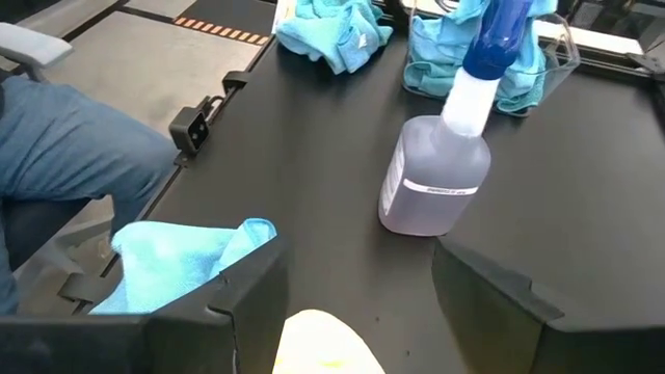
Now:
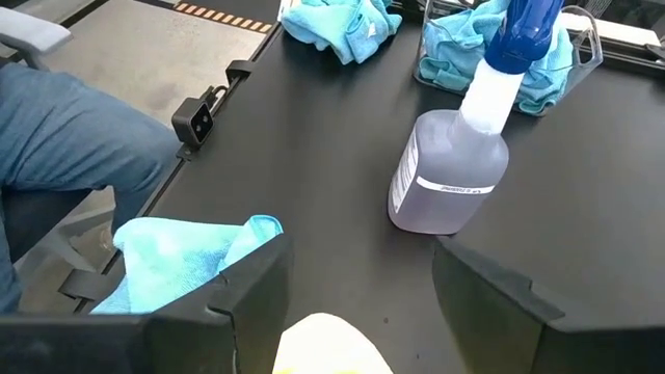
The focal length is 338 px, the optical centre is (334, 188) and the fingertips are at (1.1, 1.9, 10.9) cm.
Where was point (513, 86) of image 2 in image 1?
[490, 91]
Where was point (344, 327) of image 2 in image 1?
[335, 323]
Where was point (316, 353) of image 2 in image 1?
[306, 344]
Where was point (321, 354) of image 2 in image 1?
[311, 345]
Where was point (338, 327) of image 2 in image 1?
[329, 324]
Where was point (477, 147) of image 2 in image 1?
[459, 149]
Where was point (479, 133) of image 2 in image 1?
[460, 136]
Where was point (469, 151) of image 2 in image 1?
[451, 153]
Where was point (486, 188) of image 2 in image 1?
[470, 189]
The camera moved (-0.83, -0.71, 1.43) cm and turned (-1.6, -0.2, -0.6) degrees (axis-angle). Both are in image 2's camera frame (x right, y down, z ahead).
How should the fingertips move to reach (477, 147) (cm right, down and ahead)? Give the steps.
Match in image 1: (459, 149)
Lens distortion: small
Without the rotation = (459, 149) rotated by (1.6, 0.2, 0.6) degrees = (461, 141)
Parallax in x = 461 - 477 = -16 px
Pixels from centre = 461 - 334 = 127 px
Depth = (focal length * move right - pixels from centre * move ahead) / parallax = (338 * (-0.83) - 127 * 1.43) / (-16) = (-280.54 - 181.61) / (-16) = -462.15 / (-16) = 28.9 cm
Right of the camera = (x - centre x) * depth / focal length = (477 - 334) * 28.9 / 338 = 12.2 cm
Down from the camera = (y - centre y) * depth / focal length = (147 - 188) * 28.9 / 338 = -3.5 cm
Offset = (right, down, depth) - fingertips = (12.2, -3.5, 28.9) - (1.1, 1.9, 10.9) = (11.1, -5.4, 18.0) cm
Between the fingers? no
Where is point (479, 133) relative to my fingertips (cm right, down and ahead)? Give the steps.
Match in image 1: (460, 136)
Lens distortion: small
Without the rotation = (460, 136) rotated by (1.6, 0.2, 0.6) degrees = (463, 128)
Parallax in x = 463 - 479 = -16 px
Pixels from centre = 463 - 334 = 129 px
Depth = (focal length * move right - pixels from centre * move ahead) / parallax = (338 * (-0.83) - 129 * 1.43) / (-16) = (-280.54 - 184.47) / (-16) = -465.01 / (-16) = 29.1 cm
Right of the camera = (x - centre x) * depth / focal length = (479 - 334) * 29.1 / 338 = 12.5 cm
Down from the camera = (y - centre y) * depth / focal length = (133 - 188) * 29.1 / 338 = -4.7 cm
Offset = (right, down, depth) - fingertips = (12.5, -4.7, 29.1) - (1.1, 1.9, 10.9) = (11.4, -6.6, 18.2) cm
Between the fingers? no
